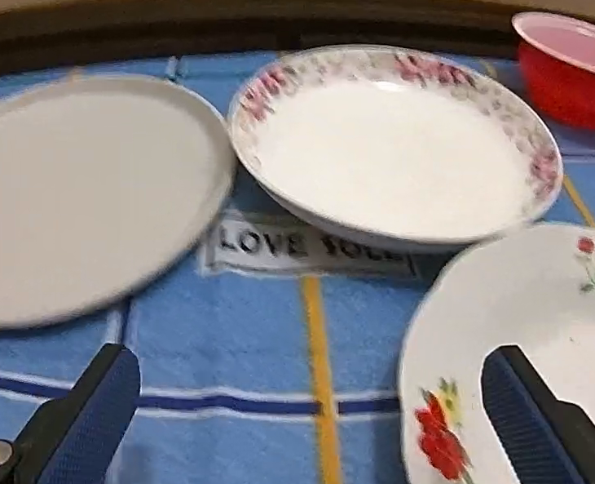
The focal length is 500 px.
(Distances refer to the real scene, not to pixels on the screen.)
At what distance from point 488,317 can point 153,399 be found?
0.406ft

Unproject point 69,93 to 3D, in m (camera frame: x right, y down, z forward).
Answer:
(-0.153, -0.097, 0.300)

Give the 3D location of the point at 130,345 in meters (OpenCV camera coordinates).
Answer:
(-0.064, 0.040, 0.184)

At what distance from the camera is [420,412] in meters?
0.138

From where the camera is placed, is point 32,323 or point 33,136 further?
point 33,136

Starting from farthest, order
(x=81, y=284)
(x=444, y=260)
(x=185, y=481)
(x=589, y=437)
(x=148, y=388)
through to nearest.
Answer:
(x=444, y=260) > (x=81, y=284) > (x=148, y=388) > (x=185, y=481) > (x=589, y=437)

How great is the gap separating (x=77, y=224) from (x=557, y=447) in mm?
215

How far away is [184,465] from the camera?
151 mm

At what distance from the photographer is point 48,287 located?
0.197 m

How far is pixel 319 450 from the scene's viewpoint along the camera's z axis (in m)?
0.157

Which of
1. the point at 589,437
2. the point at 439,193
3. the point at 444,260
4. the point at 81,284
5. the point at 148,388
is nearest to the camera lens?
the point at 589,437

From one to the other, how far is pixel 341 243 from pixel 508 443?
0.140 metres

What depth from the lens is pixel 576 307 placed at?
183mm

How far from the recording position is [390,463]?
154mm

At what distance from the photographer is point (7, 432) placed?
153 mm

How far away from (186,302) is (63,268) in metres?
0.059

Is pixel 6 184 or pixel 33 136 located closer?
pixel 6 184

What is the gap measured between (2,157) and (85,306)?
0.131m

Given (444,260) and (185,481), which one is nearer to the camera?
(185,481)

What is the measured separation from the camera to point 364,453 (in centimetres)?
15.6

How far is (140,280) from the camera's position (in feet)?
0.638

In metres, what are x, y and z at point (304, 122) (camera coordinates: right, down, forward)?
(0.004, -0.066, 0.274)

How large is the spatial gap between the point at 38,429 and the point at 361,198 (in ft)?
0.610
